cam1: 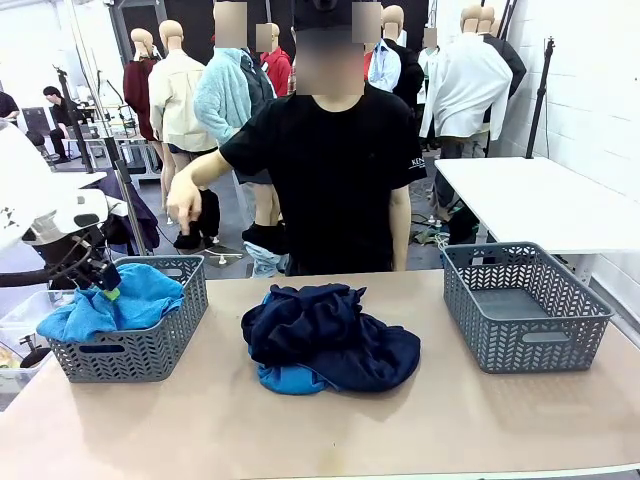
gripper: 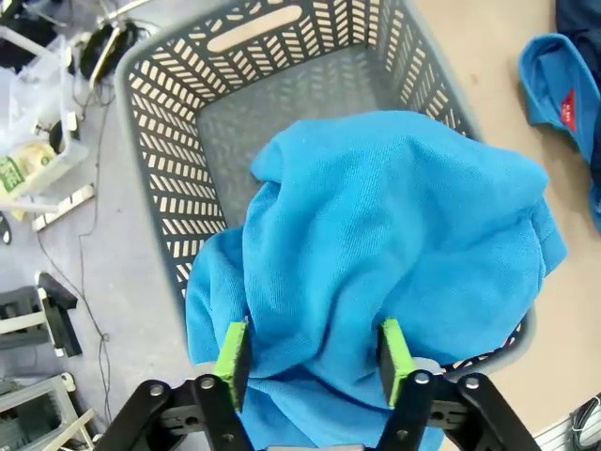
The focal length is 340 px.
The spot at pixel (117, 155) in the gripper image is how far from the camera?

134.9 cm

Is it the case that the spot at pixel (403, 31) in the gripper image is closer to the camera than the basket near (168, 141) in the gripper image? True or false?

True

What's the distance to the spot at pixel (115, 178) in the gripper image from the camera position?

135.0 cm

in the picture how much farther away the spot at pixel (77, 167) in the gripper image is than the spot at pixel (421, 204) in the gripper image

126.4 cm

